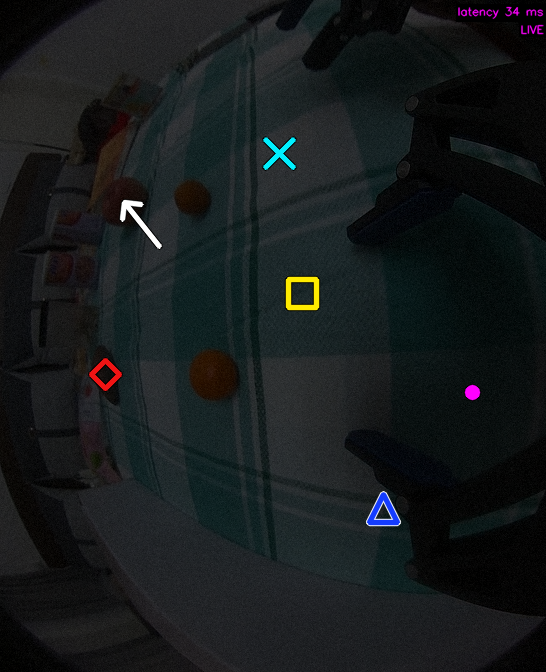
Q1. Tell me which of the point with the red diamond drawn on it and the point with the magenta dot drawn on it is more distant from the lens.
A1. Looks like the point with the red diamond drawn on it.

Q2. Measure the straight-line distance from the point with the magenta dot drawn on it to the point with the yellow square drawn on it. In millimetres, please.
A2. Somewhere around 99 mm.

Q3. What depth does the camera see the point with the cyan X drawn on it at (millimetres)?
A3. Its depth is about 147 mm.

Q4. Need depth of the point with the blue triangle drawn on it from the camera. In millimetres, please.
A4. Maybe 108 mm.

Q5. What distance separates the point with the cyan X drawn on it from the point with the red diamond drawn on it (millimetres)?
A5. Approximately 336 mm.

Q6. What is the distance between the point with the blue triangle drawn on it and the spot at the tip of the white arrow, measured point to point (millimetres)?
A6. ~381 mm

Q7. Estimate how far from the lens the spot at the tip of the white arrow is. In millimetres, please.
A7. Maybe 245 mm.

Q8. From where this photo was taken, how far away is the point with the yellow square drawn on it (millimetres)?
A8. Somewhere near 139 mm.

